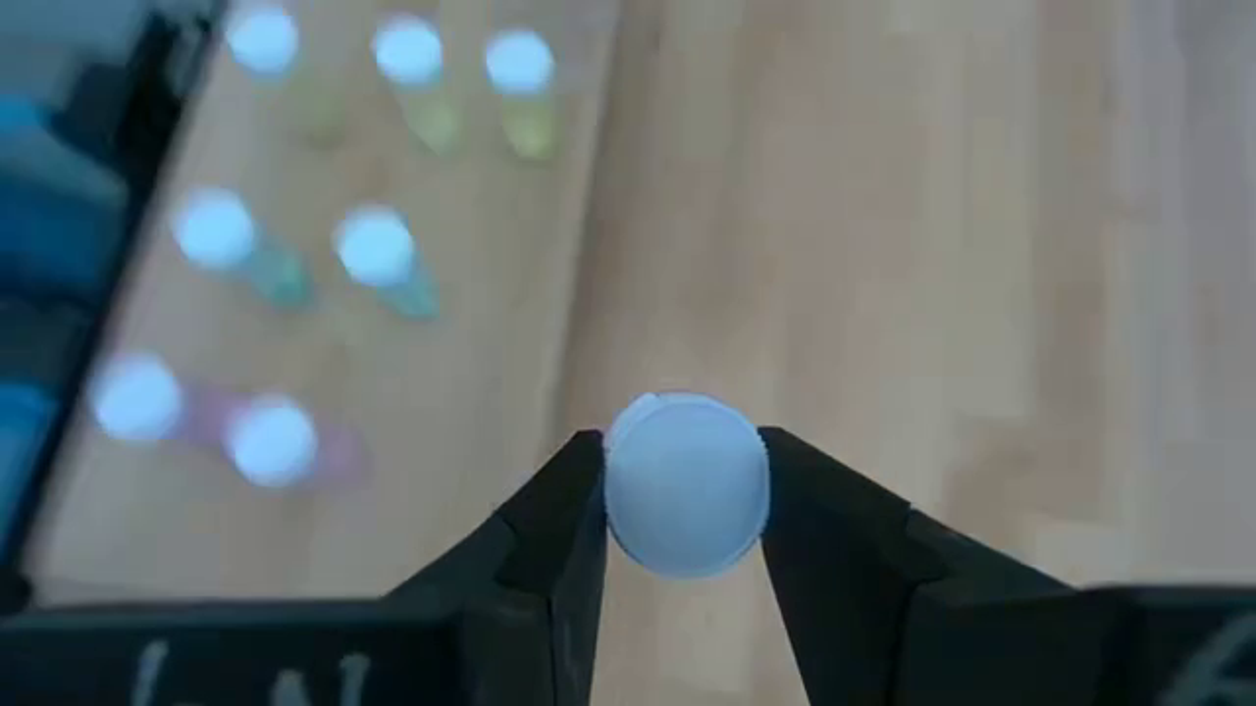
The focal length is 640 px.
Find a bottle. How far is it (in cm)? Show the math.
Location: (377, 248)
Endpoints: (357, 281), (417, 251)
Span in pixels = √((417 − 357)² + (281 − 251)²) = 67 px
Actual span ≈ 2.5 cm
Depth = focal length × actual span / span in pixels = 640 × 2.5 / 67 = 23.9 cm
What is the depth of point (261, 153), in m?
0.303
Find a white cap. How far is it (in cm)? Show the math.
Location: (687, 452)
Endpoints: (686, 393), (686, 577)
Span in pixels = 577 − 393 = 184 px
Actual span ≈ 2.6 cm
Depth = focal length × actual span / span in pixels = 640 × 2.6 / 184 = 9.0 cm
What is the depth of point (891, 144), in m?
0.379
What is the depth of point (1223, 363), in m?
0.360
